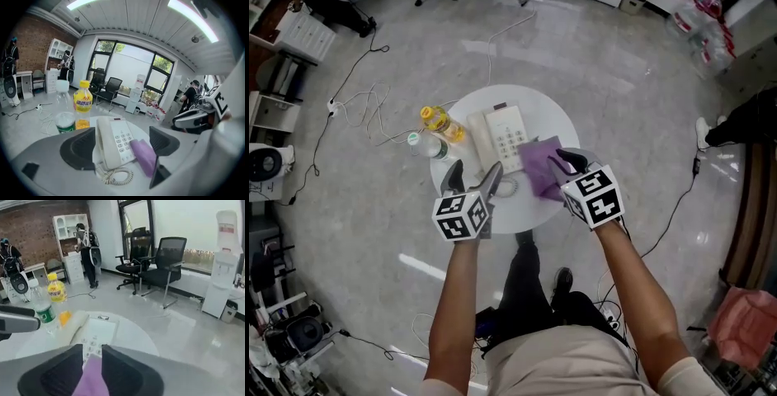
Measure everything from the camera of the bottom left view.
> Estimate the camera's range to pixel (42, 242).
2.21 metres
> How far are pixel (42, 242) and pixel (16, 217) from each other?
1.07 metres
> In this picture, how far from the camera is pixel (76, 215)?
2.38 metres
